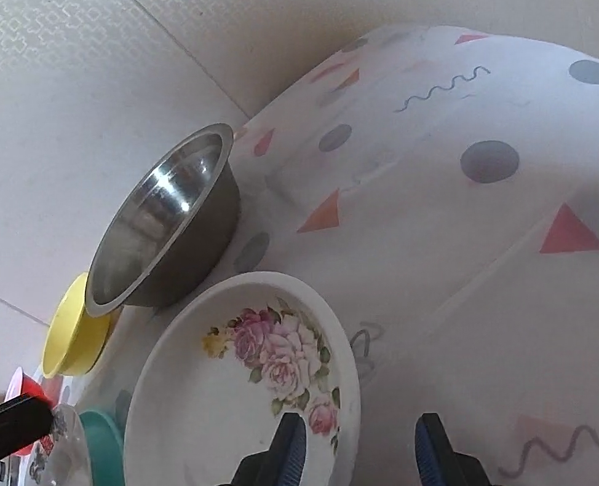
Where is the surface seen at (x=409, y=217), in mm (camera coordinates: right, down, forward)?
(57, -14, 194)

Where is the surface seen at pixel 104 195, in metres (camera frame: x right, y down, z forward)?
(-0.246, -0.070, 0.433)

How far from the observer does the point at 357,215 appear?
0.711 ft

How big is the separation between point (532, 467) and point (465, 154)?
16.4 centimetres

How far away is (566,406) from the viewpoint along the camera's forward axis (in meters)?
0.099

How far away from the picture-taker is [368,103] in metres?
0.282

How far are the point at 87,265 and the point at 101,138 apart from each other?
170 millimetres

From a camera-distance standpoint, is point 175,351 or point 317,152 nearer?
point 175,351

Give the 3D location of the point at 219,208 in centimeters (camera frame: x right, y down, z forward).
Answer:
(-5.5, -2.5, 25.5)

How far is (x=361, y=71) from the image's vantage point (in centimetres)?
32.5

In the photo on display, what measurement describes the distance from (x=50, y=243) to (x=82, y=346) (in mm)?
190

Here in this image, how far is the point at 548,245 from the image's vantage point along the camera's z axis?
13.9cm

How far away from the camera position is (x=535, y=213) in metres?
0.152

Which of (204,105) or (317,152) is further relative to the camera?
(204,105)

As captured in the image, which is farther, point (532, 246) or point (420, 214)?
point (420, 214)

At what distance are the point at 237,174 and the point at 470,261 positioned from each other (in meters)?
0.240

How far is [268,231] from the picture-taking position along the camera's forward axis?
261 millimetres

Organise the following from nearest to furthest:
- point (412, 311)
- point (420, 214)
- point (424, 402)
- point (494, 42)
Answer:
point (424, 402) → point (412, 311) → point (420, 214) → point (494, 42)

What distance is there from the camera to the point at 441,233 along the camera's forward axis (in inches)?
6.95

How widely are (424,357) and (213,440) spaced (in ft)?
0.371

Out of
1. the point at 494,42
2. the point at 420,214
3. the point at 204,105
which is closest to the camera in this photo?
the point at 420,214

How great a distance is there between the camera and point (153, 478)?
0.161m
